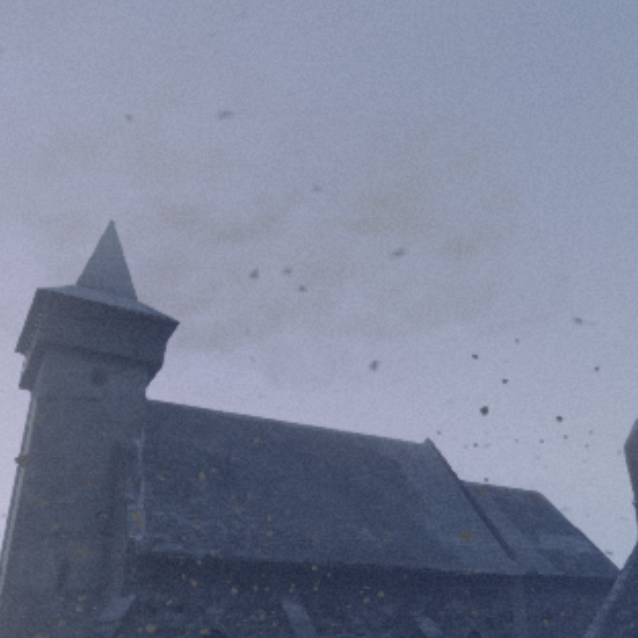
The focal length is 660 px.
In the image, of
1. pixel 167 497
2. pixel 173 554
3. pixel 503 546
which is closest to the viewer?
pixel 173 554

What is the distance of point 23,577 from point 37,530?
1.26 m

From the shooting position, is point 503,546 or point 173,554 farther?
point 503,546

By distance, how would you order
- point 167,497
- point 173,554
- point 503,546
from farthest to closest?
point 503,546
point 167,497
point 173,554

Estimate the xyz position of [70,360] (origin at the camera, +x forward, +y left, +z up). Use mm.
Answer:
(20969, 7543, -1499)

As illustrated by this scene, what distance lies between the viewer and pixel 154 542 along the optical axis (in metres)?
16.7

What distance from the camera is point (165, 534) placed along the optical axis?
1733 cm

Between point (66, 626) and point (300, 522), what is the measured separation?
6865mm

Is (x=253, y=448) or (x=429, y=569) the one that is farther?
(x=253, y=448)

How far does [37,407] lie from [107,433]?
2.07 metres

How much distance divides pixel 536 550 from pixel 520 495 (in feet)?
15.5

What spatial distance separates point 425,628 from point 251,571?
552cm

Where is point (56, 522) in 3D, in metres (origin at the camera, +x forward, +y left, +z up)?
(18.41, 7.17, -5.81)

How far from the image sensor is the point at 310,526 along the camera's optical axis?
19.9 m

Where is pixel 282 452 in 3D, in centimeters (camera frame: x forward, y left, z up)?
(2330, 122, -499)

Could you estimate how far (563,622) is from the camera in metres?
22.2

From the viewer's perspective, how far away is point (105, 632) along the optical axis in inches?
580

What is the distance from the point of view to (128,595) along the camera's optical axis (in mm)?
16001

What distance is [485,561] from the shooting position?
70.5ft

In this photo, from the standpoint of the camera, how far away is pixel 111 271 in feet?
80.0

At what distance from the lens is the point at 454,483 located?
84.8 ft

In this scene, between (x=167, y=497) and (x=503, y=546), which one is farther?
(x=503, y=546)

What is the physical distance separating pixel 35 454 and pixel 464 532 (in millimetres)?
14294
